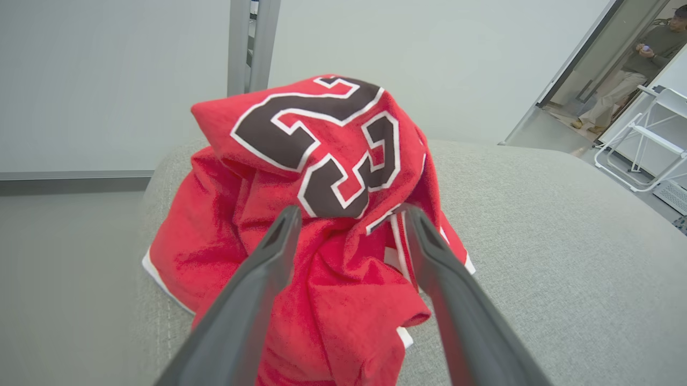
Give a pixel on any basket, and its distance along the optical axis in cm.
Not in view.
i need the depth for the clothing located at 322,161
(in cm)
13.1 cm.
